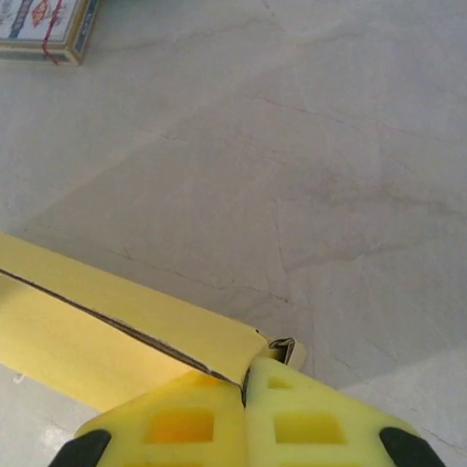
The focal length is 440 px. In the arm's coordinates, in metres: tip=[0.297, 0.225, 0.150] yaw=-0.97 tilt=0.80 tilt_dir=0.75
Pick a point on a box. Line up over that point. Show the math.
Box: pixel (29, 20)
Where the gripper would land: (285, 375)
Offset right in the image ~ -0.169 m
Offset up in the image ~ 0.240 m
Image right, in the arm's axes = (cos(yaw), sin(yaw)) = (cos(-0.97), sin(-0.97)) = (0.565, -0.825)
Image up, in the arm's axes = (-sin(yaw), cos(yaw)) = (0.825, 0.565)
Move = offset right * image right + offset up * image up = -0.169 * (0.565, -0.825) + 0.240 * (0.825, 0.565) = (0.103, 0.275) m
Goal = tip + move = (0.297, 0.225) + (0.103, 0.275) = (0.400, 0.500) m
Length of the move = sqrt(0.103**2 + 0.275**2) = 0.294 m
Already lined up (within 0.02 m)? 0.294 >= 0.02, so no
